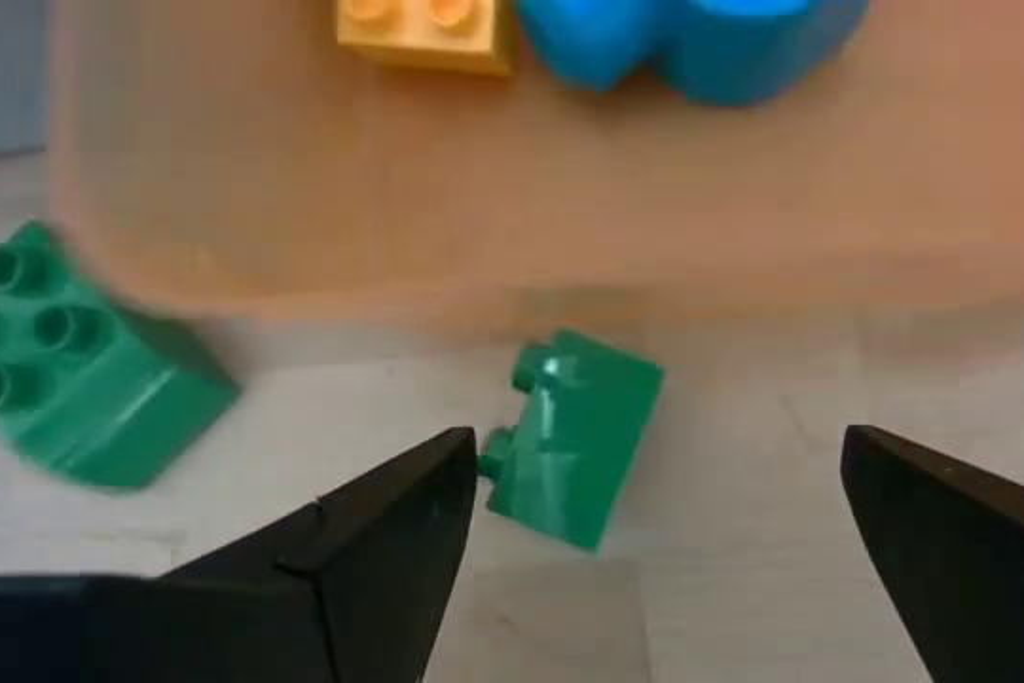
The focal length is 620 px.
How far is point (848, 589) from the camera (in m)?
0.129
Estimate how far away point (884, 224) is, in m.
0.137
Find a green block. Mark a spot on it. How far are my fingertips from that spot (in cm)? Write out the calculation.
Where the fingertips would meet: at (658, 451), depth ≈ 10.9 cm
Green block: at (112, 387), depth ≈ 12.3 cm
Ahead = object depth - fingertip depth = 12.3 - 10.9 = 1.4 cm
Right of the fingertips ≈ -10.9 cm
Down from the fingertips ≈ -1.0 cm
Straight-line distance = √(ahead² + right² + down²) = √(1.4² + (-10.9)² + (-1.0)²) = 11.0 cm
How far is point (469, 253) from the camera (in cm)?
14.1
